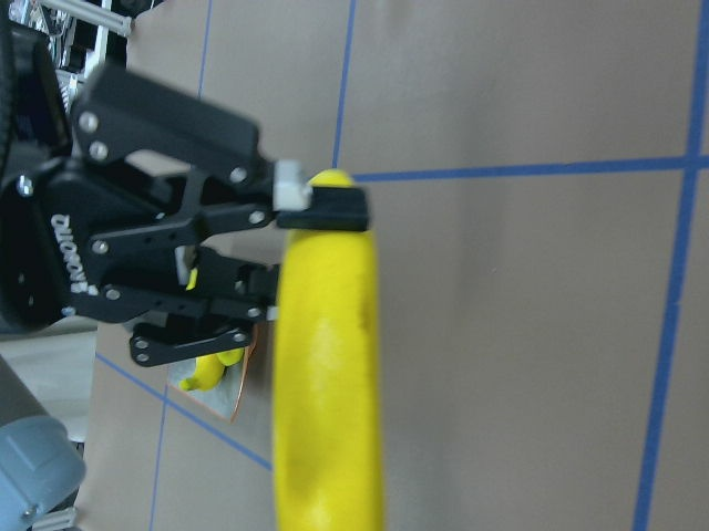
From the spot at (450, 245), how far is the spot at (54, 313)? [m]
It comes to 0.350m.

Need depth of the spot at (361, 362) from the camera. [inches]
9.2in or so.

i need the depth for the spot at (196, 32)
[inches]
Roughly 34.6in.

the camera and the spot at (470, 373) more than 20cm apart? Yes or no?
Yes

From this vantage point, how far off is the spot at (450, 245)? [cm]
It's roughly 49.1cm from the lens.

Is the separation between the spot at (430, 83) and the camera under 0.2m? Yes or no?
No

